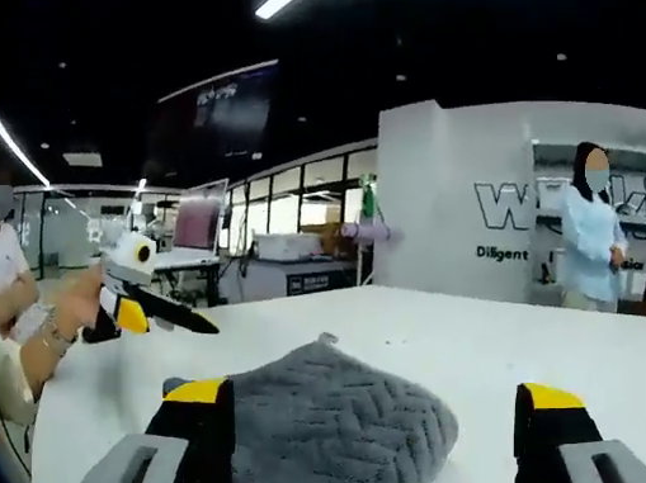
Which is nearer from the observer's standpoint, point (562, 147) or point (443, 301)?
point (443, 301)

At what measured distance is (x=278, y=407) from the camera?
0.563ft

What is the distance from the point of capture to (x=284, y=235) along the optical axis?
2.51 meters

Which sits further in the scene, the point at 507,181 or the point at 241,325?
the point at 507,181

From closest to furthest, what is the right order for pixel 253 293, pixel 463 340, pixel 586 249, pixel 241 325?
1. pixel 463 340
2. pixel 241 325
3. pixel 586 249
4. pixel 253 293

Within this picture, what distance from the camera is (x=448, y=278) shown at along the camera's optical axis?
8.114 feet

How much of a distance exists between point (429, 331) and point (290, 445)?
0.49 m

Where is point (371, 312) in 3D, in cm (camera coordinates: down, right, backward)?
(19.6, 13.1, -71.5)

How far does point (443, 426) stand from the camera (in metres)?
0.15

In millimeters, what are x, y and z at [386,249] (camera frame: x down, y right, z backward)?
(81, 686, -2865)

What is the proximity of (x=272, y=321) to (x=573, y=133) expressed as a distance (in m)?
2.95

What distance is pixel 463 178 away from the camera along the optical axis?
94.95 inches

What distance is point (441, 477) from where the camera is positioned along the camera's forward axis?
138mm

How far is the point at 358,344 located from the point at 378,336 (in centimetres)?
6.2

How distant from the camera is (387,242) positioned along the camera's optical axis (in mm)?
2859

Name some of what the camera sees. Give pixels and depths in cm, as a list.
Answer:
- towel [329, 434]: 13.8 cm

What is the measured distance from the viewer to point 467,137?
237.7cm

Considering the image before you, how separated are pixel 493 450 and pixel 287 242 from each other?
2405 millimetres
